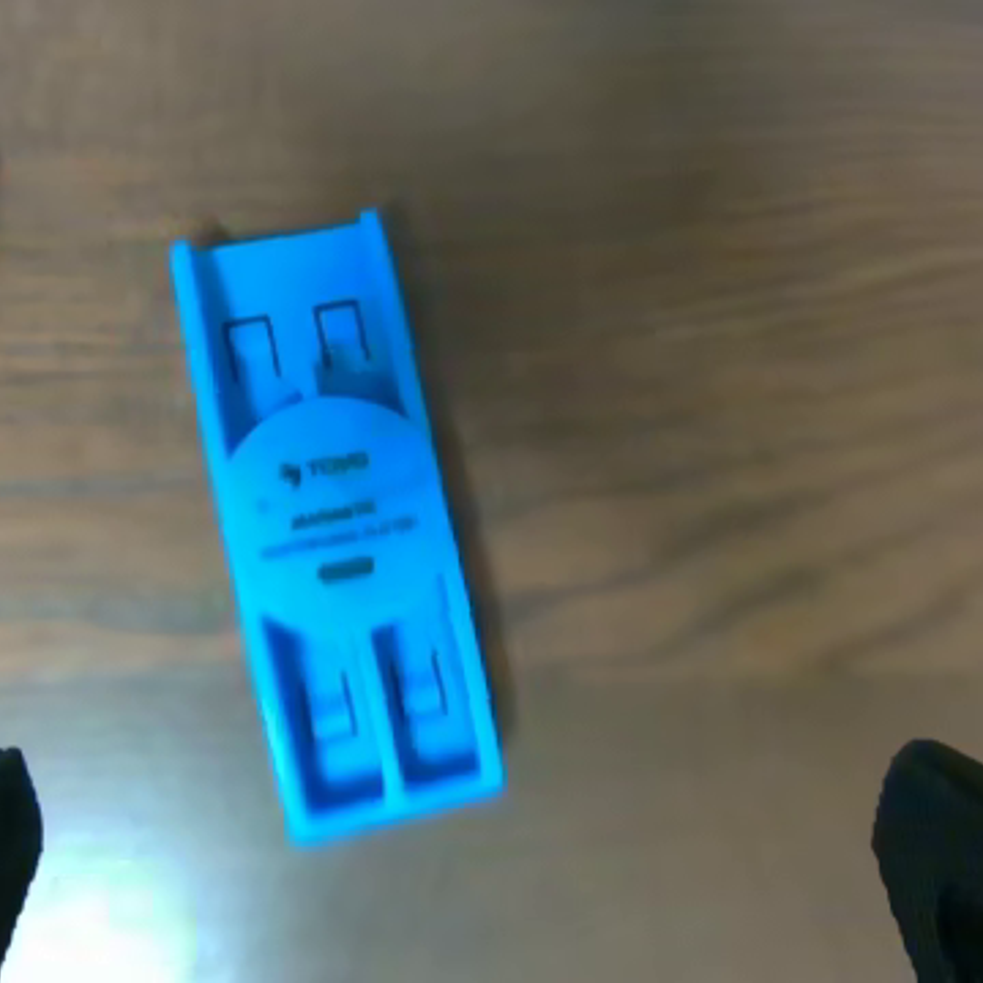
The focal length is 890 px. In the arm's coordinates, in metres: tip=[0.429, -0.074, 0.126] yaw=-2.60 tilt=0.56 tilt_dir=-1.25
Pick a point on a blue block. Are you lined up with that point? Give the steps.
Blue block: at (353, 602)
Where the gripper would land: (386, 695)
Offset right in the picture ≈ -0.008 m
Offset up in the picture ≈ 0.022 m
Picture right, in the arm's axes = (cos(yaw), sin(yaw)) = (cos(-2.60), sin(-2.60)) = (-0.857, -0.516)
Picture up, in the arm's axes = (-sin(yaw), cos(yaw)) = (0.516, -0.857)
Move = offset right × picture right + offset up × picture up = -0.008 × (-0.857, -0.516) + 0.022 × (0.516, -0.857) = (0.018, -0.015) m
Goal = tip + move = (0.429, -0.074) + (0.018, -0.015) = (0.447, -0.089) m
Length of the move = √(0.018² + (-0.015)²) = 0.023 m
Lined up (within 0.02 m)? 0.023 ≥ 0.02, so no
